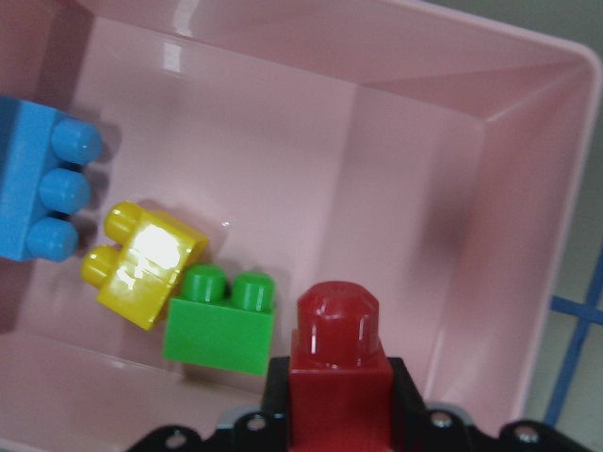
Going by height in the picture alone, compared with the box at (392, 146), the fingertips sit lower.
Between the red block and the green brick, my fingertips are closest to the red block.
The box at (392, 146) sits 11.4 inches from the camera.
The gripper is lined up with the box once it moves 1.8 inches right and 3.8 inches up.
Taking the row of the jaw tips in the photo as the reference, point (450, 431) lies below it.
